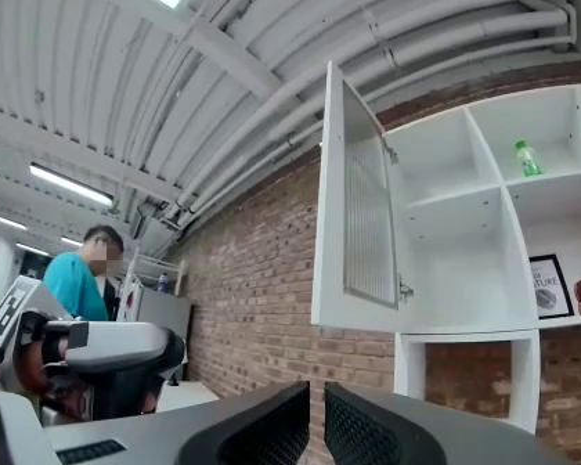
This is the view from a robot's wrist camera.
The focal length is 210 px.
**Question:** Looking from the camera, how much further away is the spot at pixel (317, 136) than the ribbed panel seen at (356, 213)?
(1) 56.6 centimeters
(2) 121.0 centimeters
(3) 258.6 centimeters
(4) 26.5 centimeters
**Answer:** (2) 121.0 centimeters

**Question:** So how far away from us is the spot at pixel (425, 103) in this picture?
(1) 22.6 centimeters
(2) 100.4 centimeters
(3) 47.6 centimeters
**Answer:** (2) 100.4 centimeters

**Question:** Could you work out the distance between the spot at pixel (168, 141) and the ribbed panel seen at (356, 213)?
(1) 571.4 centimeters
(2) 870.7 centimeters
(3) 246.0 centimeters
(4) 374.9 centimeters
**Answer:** (3) 246.0 centimeters

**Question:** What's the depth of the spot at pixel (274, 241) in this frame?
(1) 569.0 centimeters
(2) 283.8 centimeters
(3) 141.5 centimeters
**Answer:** (3) 141.5 centimeters

